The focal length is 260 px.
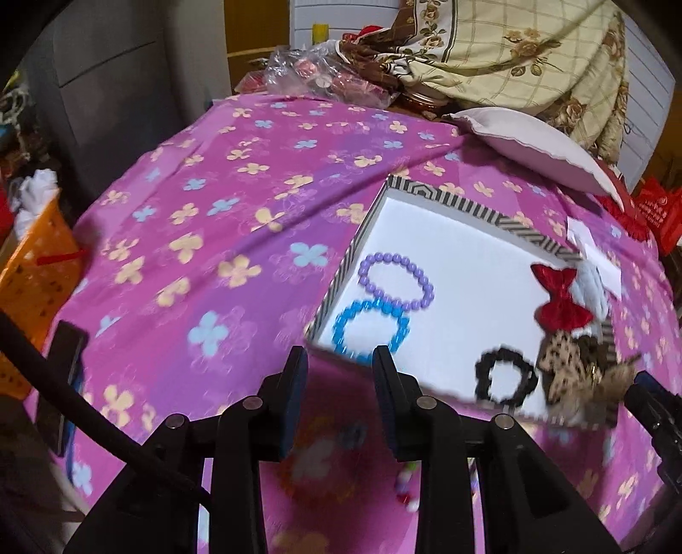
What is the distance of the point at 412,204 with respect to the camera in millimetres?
314

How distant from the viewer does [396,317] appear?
0.23 meters

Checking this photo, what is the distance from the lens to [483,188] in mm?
365

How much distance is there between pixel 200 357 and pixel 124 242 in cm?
23.2

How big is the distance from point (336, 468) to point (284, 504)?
0.05 metres

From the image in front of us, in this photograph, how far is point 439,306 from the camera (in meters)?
0.23

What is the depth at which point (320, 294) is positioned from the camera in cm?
23.8

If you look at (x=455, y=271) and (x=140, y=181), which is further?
(x=140, y=181)

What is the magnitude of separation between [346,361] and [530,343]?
194 mm

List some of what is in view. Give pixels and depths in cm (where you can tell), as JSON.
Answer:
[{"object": "blue bead bracelet", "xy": [371, 325]}, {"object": "orange basket", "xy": [35, 289]}, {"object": "orange bracelet", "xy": [315, 465]}, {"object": "red bow", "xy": [561, 305], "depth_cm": 22.0}, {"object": "white floor", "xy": [452, 255], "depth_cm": 27.2}, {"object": "black scrunchie", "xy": [504, 377], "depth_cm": 19.5}]

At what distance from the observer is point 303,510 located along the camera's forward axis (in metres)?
0.14

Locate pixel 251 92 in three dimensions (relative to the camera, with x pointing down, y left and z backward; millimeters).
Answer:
(-637, 295, -651)

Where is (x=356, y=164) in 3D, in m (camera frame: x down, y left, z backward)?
(-0.183, -0.023, -0.365)

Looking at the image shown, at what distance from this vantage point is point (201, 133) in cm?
43.4

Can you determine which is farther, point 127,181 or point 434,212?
point 127,181

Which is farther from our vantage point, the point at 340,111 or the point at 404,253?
the point at 340,111

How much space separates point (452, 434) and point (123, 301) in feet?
1.03

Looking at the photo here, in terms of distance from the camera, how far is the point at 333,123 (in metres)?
0.47
